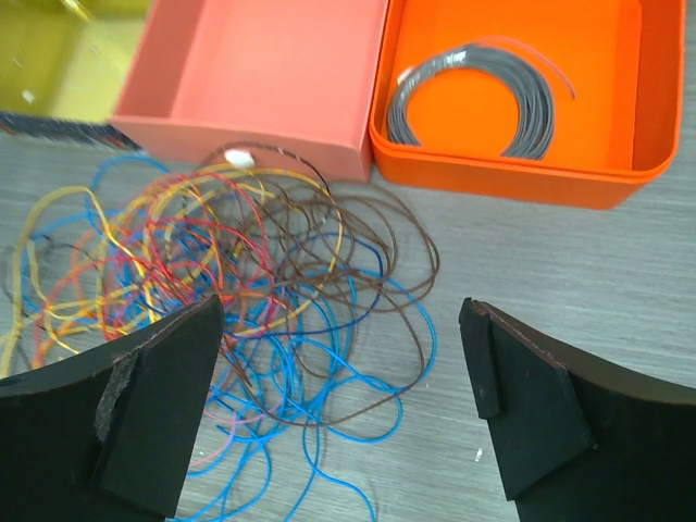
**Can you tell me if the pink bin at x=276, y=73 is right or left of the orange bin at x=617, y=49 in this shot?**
left

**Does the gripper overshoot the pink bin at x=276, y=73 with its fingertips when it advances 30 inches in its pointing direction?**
yes

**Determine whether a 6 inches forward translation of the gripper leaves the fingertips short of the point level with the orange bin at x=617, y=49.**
yes

